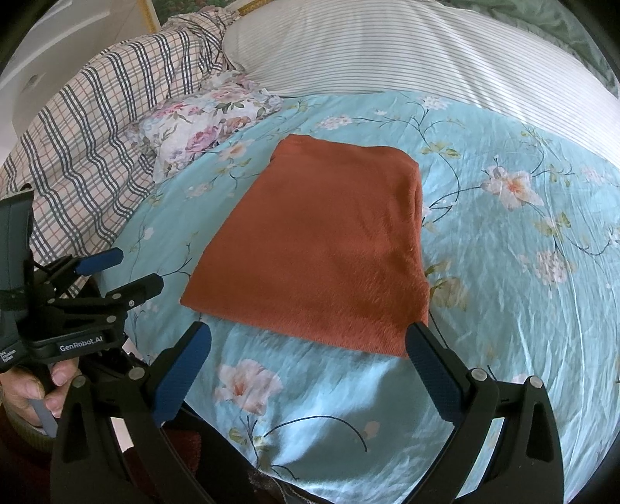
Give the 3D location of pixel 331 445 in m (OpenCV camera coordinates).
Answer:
(0.019, 0.150, 0.144)

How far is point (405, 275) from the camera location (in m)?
0.19

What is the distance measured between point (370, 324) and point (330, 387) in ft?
0.20

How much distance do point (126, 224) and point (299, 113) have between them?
1.705 feet

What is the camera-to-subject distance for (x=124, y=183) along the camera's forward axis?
0.47 meters

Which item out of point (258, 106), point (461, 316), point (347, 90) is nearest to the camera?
point (461, 316)

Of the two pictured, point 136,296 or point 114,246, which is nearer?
point 136,296

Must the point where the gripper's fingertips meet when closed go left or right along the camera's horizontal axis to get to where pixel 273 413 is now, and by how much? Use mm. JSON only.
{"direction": "left", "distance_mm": 30}

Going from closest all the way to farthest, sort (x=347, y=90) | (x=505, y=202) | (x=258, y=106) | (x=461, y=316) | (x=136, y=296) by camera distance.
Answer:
1. (x=136, y=296)
2. (x=461, y=316)
3. (x=505, y=202)
4. (x=347, y=90)
5. (x=258, y=106)

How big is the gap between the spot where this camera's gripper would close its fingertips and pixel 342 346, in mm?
63

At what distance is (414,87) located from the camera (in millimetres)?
427

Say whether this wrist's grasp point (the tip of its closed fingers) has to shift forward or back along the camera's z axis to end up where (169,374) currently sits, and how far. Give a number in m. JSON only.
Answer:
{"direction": "back", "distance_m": 0.062}

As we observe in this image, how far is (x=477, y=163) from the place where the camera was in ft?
0.99

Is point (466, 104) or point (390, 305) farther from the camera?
point (466, 104)

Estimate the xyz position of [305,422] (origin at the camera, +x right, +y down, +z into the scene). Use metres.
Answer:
(-0.001, 0.136, 0.160)

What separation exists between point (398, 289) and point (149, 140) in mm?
717

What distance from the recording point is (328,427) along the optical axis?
0.15 m

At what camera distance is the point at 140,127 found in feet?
1.59

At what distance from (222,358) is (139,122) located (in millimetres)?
683

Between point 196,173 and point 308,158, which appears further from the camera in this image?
point 196,173

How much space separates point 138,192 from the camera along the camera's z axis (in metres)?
0.51

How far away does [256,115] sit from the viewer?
2.009 ft

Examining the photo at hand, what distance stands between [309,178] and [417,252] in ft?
0.56

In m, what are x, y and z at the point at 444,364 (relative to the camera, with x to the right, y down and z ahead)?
(0.052, 0.041, 0.073)

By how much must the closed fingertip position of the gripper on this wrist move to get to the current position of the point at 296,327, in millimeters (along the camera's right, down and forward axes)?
(-10, 21, 59)

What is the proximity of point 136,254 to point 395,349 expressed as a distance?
0.44 m

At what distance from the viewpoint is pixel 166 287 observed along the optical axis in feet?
0.95
